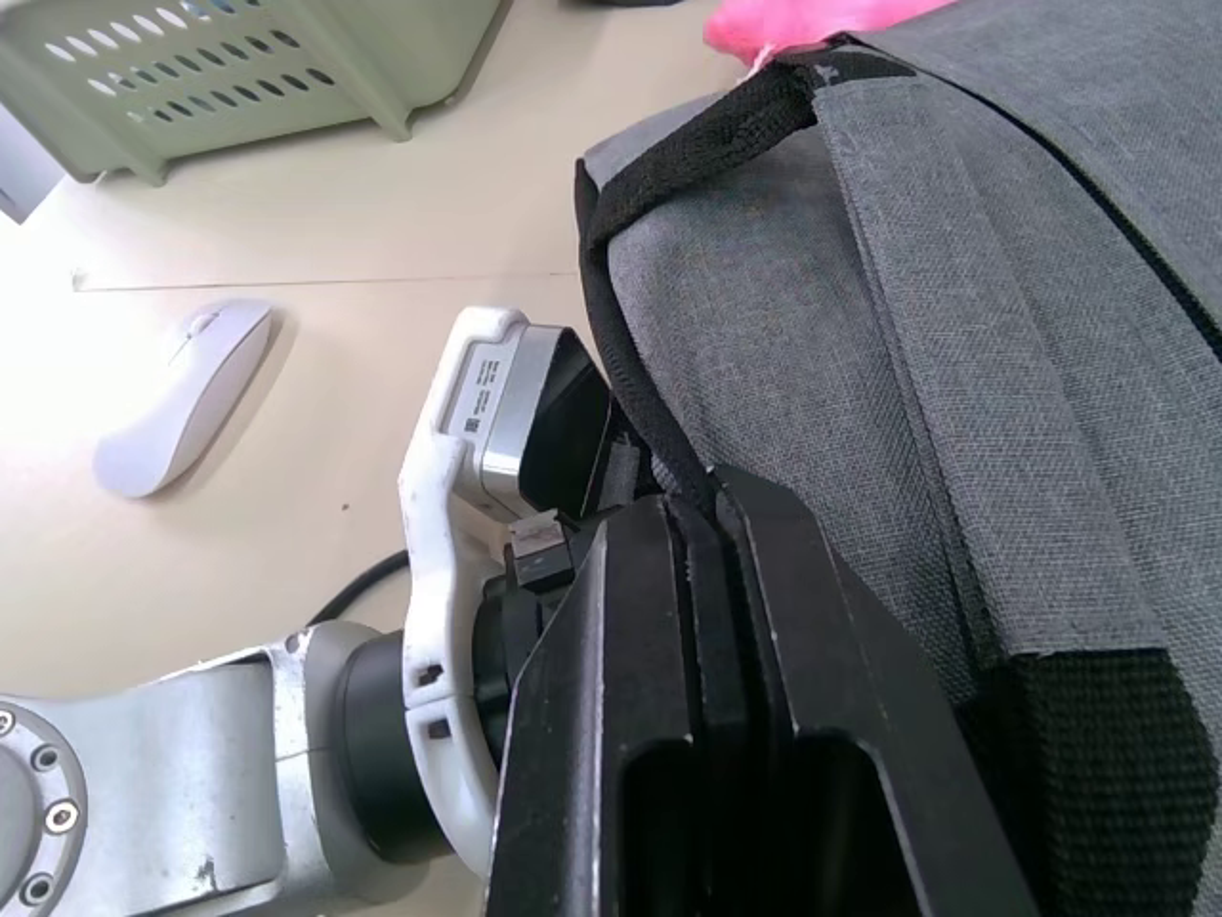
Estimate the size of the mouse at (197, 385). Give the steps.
True size ~ 10.7 cm
Endpoints: (119, 493), (258, 302)
Apparent size = sqrt((258 - 119)**2 + (493 - 302)**2) = 236 px
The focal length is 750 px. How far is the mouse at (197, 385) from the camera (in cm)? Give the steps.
Distance from the camera = focal length * true size / apparent size = 750 * 10.7 / 236 = 34.0 cm
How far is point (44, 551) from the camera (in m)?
0.328
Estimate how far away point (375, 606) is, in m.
0.241
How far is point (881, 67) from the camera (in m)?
0.125
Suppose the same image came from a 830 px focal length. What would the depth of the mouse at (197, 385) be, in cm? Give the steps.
Distance from the camera = focal length * true size / apparent size = 830 * 10.7 / 236 = 37.6 cm
